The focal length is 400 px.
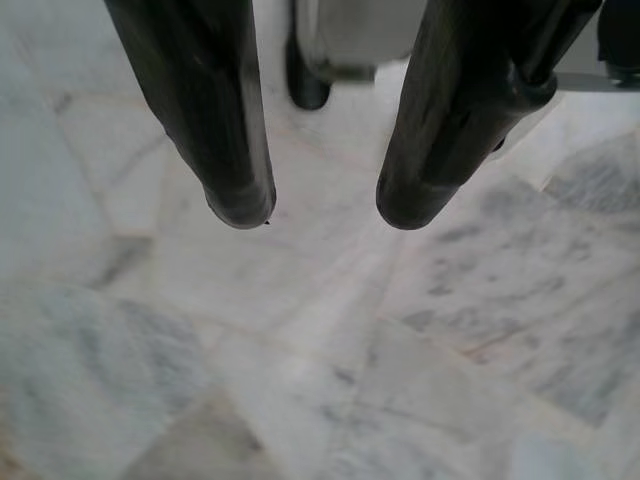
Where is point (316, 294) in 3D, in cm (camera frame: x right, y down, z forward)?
(-1.0, 9.2, 66.0)

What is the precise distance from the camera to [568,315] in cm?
74.4

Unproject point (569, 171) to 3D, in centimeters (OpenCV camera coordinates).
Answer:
(42.8, -11.8, 68.1)

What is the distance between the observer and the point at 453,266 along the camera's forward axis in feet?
2.236

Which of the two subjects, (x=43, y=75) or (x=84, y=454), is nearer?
(x=43, y=75)

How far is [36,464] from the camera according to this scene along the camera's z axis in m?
0.758

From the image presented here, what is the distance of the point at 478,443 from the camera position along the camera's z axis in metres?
0.780

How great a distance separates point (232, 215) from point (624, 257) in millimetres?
873

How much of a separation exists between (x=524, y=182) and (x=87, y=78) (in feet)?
2.319

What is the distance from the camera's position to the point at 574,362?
0.775m

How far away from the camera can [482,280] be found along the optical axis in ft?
2.275

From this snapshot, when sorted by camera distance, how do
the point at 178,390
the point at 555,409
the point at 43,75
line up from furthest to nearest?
the point at 555,409
the point at 178,390
the point at 43,75

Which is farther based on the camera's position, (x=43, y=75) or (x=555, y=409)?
(x=555, y=409)

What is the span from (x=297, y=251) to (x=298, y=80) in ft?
0.857

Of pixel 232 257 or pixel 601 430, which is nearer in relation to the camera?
pixel 232 257

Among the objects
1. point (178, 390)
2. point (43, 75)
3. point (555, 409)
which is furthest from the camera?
point (555, 409)

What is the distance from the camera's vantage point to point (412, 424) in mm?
736

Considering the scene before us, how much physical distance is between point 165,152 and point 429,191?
59.4 centimetres

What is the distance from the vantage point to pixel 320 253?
65.0 cm

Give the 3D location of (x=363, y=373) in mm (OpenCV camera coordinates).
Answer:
(72, 235, 695)

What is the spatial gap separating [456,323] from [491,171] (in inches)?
10.64

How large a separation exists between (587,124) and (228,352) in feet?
2.368

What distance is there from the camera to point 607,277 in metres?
0.740
